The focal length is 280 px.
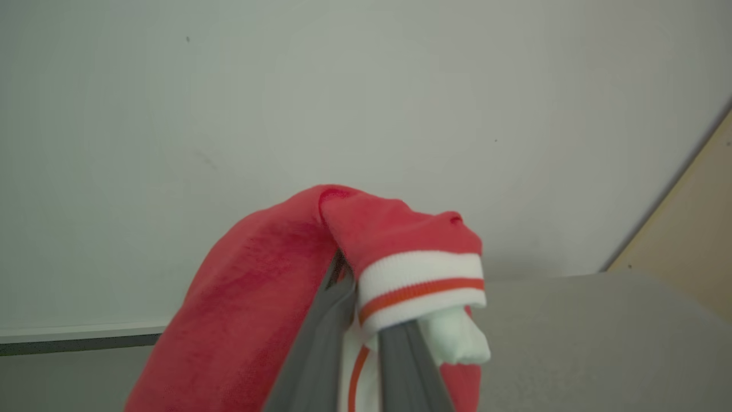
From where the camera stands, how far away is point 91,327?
0.499m

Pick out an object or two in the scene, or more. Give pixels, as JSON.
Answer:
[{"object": "red garment", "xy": [258, 297]}]

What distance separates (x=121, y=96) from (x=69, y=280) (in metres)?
0.330

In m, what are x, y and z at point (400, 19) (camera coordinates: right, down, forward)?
(0.047, -0.278, 0.365)

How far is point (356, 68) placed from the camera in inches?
15.22

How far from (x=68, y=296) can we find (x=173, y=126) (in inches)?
14.46

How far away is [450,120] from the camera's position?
1.503ft

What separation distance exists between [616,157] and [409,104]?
0.509 meters

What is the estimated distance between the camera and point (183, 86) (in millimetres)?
348

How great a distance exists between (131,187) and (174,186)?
0.056 metres

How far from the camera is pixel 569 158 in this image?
0.561 meters

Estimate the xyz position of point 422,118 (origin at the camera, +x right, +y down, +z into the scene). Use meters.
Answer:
(0.091, -0.176, 0.446)

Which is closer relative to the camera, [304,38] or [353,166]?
[304,38]

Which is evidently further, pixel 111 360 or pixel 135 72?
pixel 111 360

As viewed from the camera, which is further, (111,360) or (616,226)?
(616,226)

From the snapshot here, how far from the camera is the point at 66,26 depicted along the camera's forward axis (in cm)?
28.6

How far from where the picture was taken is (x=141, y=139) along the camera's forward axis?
1.202 feet

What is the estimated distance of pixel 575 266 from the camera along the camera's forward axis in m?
0.782
